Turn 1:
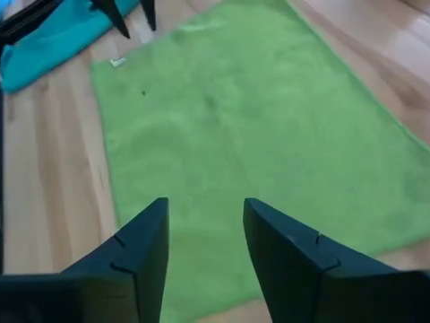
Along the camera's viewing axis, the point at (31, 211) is 35.8 cm out.
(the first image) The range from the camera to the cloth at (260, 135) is 32.5 cm.
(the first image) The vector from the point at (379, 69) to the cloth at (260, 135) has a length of 14.2 cm.
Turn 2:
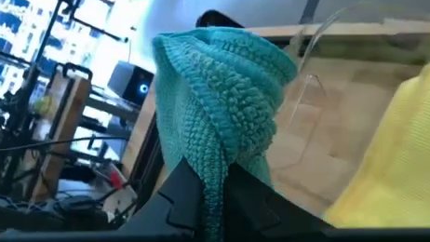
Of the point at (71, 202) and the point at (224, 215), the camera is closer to the point at (224, 215).
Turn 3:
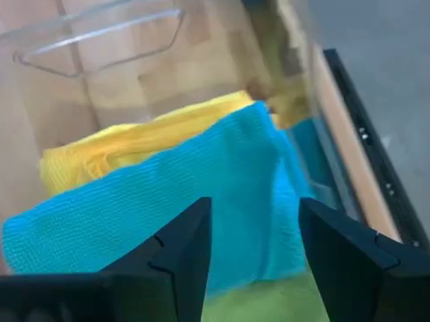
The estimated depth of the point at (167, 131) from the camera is 18.8 cm.
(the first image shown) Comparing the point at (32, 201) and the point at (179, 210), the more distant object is the point at (32, 201).
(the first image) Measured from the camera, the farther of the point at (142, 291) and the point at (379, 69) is the point at (379, 69).
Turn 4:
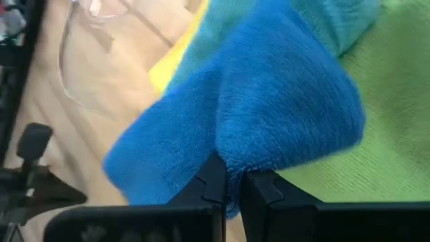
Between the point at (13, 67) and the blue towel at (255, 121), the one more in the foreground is the blue towel at (255, 121).
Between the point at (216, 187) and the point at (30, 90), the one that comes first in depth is the point at (216, 187).
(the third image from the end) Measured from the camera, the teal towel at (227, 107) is 9.2 cm away.
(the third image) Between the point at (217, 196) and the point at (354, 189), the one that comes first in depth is the point at (217, 196).
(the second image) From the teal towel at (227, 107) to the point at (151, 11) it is 325.3 cm.
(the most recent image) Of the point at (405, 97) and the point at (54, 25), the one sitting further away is the point at (54, 25).
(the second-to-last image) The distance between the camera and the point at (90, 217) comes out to 14.5 cm.
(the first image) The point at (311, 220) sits 27.3 cm from the camera.
